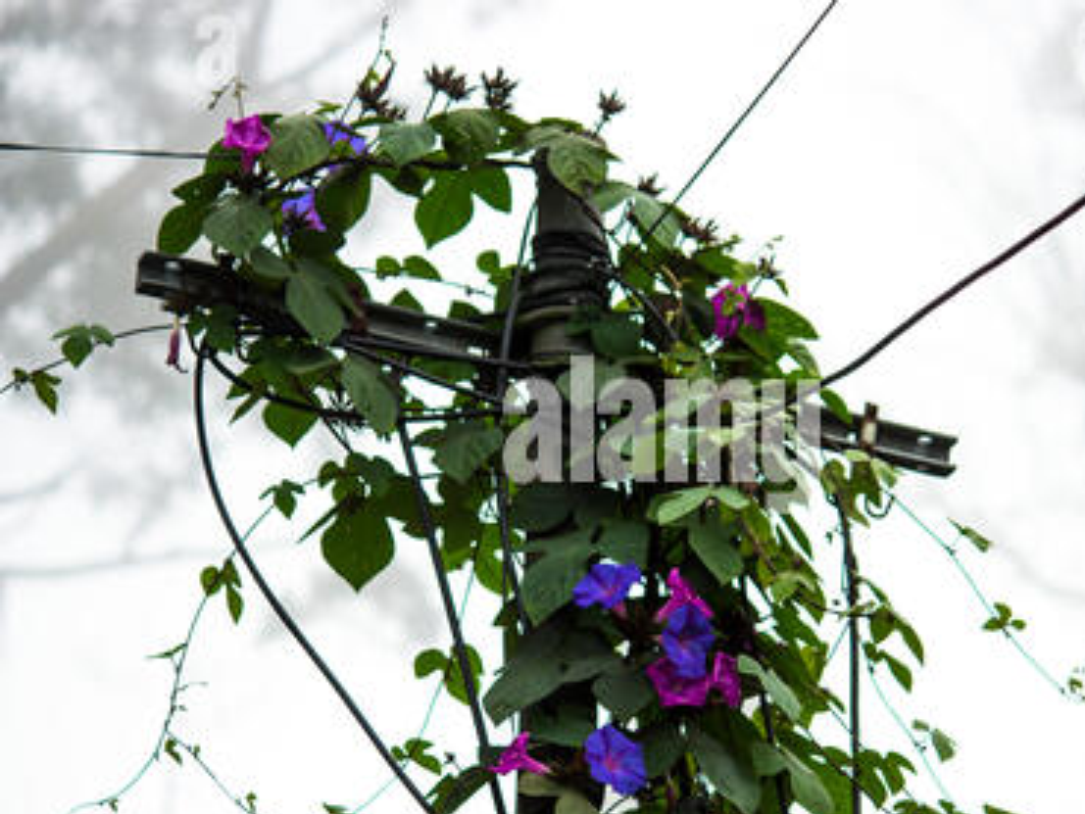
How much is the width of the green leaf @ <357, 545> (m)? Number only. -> 0.08
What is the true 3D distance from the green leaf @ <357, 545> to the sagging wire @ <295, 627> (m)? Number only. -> 0.23
